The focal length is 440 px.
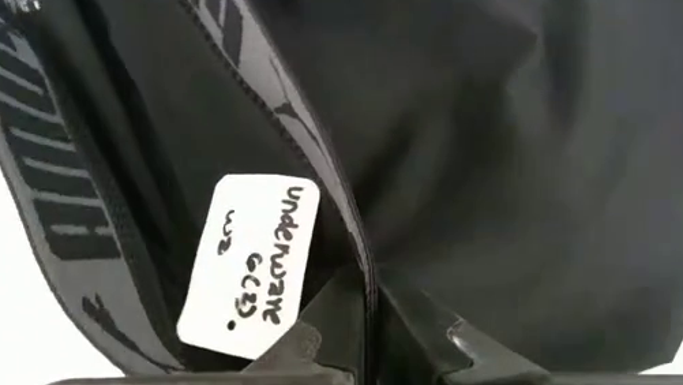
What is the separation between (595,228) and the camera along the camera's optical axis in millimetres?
154

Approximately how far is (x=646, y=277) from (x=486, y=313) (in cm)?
6.1

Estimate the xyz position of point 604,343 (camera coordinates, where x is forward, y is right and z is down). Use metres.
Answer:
(0.158, 0.094, 0.054)

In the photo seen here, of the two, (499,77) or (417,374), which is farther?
(499,77)

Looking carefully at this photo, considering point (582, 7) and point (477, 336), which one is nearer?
point (477, 336)

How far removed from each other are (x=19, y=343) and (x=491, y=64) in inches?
7.68

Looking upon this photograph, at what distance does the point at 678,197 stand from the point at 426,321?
136 millimetres

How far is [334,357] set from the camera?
0.06m

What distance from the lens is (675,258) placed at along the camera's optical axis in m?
0.16

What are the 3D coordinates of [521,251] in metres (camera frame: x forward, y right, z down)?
(0.152, 0.061, 0.020)

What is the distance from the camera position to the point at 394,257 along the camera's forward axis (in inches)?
5.84

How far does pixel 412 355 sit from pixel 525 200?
0.10 metres

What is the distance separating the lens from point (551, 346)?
6.05 inches

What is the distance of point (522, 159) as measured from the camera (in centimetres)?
15.0

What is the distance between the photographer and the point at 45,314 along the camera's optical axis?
0.510 feet

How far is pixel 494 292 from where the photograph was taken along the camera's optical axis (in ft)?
0.49
